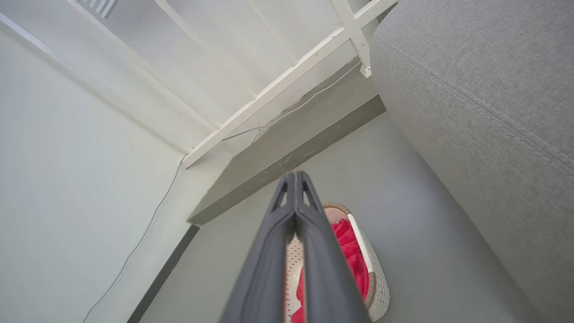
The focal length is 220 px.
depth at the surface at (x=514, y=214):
176 millimeters
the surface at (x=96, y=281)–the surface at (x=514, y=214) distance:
1225 millimeters
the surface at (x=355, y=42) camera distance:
707 millimeters
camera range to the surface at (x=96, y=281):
828 millimeters
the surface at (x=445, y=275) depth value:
374 millimeters
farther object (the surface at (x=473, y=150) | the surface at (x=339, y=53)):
The surface at (x=339, y=53)
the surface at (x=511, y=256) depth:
211 millimeters
